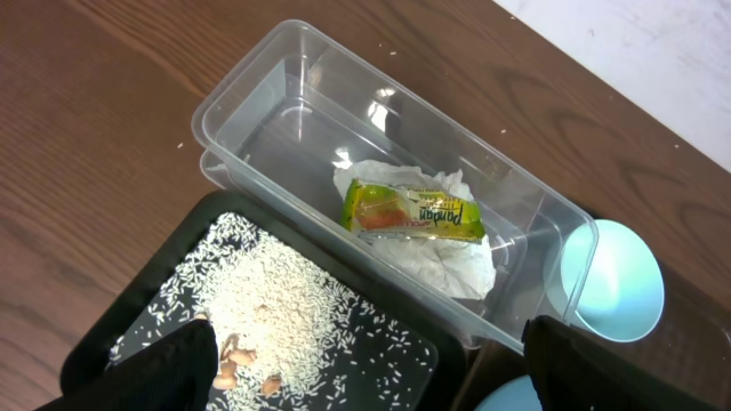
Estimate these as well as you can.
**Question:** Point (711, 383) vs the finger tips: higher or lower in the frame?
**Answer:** Lower

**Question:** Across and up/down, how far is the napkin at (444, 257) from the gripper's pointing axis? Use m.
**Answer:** 0.07 m to the right, then 0.13 m down

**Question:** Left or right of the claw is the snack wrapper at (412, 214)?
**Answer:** Right

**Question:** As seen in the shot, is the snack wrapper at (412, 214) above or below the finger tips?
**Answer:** Above

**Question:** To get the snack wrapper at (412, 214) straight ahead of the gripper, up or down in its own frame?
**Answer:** Down

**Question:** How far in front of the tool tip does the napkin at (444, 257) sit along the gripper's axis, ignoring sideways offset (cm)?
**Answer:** 23 cm

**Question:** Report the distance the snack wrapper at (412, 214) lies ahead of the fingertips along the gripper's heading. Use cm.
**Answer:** 24 cm

